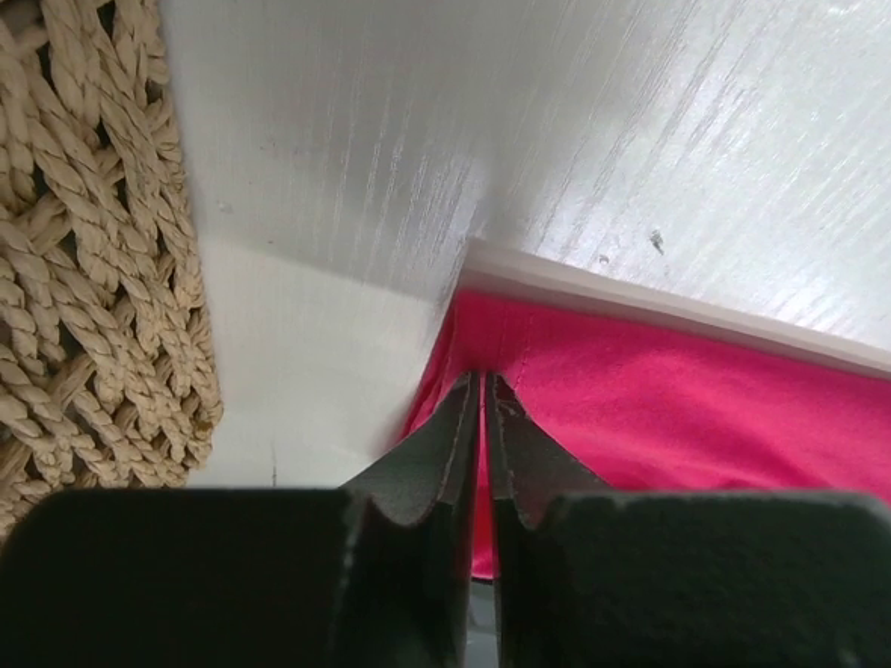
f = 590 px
Q1. If this photo were rotated 180 degrees, would the woven basket at (109,387) end up left of centre?
A: no B: yes
A1. A

Q2. If the pink cloth at (659,407) gets towed away from the middle of the image, which side goes first, left or right?
A: left B: right
A2. B

